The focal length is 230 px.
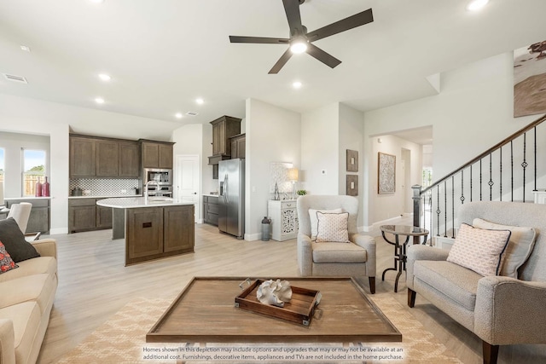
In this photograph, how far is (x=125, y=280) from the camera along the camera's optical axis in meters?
2.94

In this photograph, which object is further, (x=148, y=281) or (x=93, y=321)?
(x=148, y=281)

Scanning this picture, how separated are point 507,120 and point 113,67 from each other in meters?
6.51

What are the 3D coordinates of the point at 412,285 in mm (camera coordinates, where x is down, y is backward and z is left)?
(987, -2240, -1334)

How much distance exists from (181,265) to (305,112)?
4.43m

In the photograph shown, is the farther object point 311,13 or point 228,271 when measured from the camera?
point 228,271

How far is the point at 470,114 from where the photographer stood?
4359 millimetres

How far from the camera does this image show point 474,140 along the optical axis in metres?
4.32

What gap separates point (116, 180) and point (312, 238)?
625 centimetres

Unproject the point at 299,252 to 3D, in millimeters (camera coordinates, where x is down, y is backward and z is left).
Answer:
(804, -2660, -305)

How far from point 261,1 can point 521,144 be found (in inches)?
182

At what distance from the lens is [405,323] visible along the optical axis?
203 cm

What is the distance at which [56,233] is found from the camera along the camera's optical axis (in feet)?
18.0

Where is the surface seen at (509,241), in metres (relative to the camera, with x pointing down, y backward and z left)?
(0.47, -1.84, -1.86)

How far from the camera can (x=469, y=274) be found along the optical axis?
72.2 inches

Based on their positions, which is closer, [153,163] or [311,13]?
[311,13]

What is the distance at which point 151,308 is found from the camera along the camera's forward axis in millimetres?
2260

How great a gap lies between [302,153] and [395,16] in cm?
364

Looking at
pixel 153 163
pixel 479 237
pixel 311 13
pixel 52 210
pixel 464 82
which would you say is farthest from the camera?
pixel 153 163

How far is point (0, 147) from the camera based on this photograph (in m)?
5.36

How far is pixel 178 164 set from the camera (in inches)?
282

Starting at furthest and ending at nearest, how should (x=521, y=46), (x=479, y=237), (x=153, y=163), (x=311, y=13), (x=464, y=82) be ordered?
(x=153, y=163)
(x=464, y=82)
(x=521, y=46)
(x=311, y=13)
(x=479, y=237)

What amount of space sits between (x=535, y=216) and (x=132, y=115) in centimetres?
751
